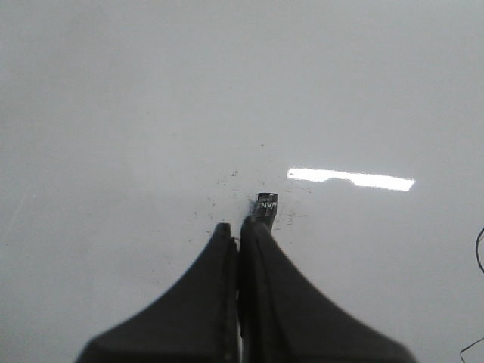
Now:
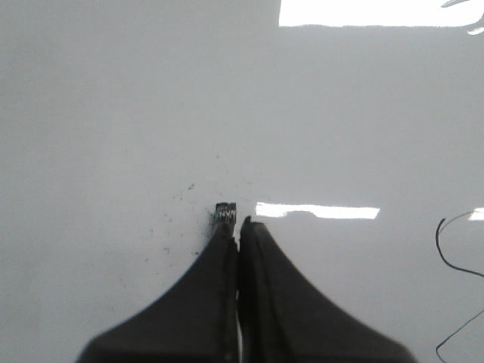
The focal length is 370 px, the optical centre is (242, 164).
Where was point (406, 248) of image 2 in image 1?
[444, 253]
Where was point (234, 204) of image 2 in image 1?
[275, 196]
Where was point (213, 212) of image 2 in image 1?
[255, 200]
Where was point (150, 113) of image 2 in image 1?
[200, 98]
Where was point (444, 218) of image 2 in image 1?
out of view
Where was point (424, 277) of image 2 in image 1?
[459, 282]
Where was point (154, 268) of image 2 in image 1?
[196, 247]
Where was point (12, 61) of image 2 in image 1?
[70, 37]
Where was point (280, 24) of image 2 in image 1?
[339, 11]
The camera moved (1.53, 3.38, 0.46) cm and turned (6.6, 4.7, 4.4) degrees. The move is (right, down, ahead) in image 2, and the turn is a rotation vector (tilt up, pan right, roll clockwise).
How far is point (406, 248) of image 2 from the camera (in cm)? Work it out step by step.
In image 1: (444, 253)
Lens distortion: small
Corrected for the turn = (444, 253) rotated by (-6.6, -4.7, -4.4) degrees = (420, 280)
Parallax in y = 280 - 248 = 32 px
Pixels from centre = 280 - 164 = 116 px
Depth = (focal length × move down - pixels from centre × move ahead) / parallax = (370 × 3.38 - 116 × 0.46) / 32 = (1250.6 - 53.36) / 32 = 1197.24 / 32 = 37.4 cm
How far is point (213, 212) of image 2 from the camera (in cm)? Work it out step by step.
In image 1: (255, 200)
Lens distortion: small
Corrected for the turn = (255, 200) rotated by (-6.6, -4.7, -4.4) degrees = (229, 244)
Parallax in y = 244 - 212 = 32 px
Pixels from centre = 244 - 164 = 80 px
Depth = (focal length × move down - pixels from centre × move ahead) / parallax = (370 × 3.38 - 80 × 0.46) / 32 = (1250.6 - 36.8) / 32 = 1213.8 / 32 = 37.9 cm
